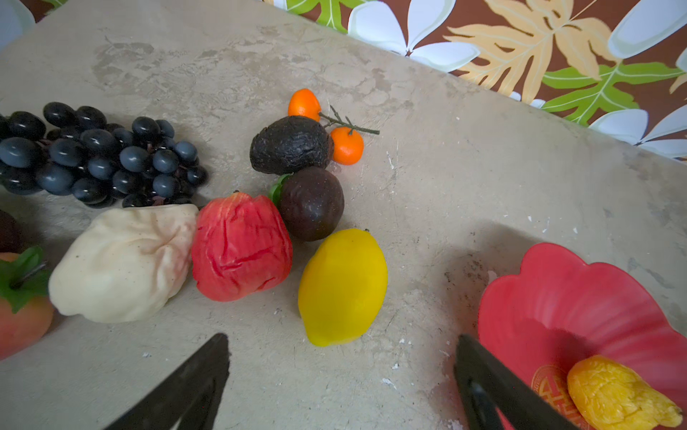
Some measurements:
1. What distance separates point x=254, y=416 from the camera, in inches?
6.8 in.
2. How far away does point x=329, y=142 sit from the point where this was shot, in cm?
23.4 cm.
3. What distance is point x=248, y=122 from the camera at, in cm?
27.8 cm.
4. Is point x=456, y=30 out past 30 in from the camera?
Nope.
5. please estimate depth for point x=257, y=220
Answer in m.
0.166 m.
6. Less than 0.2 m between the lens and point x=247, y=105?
Nope.
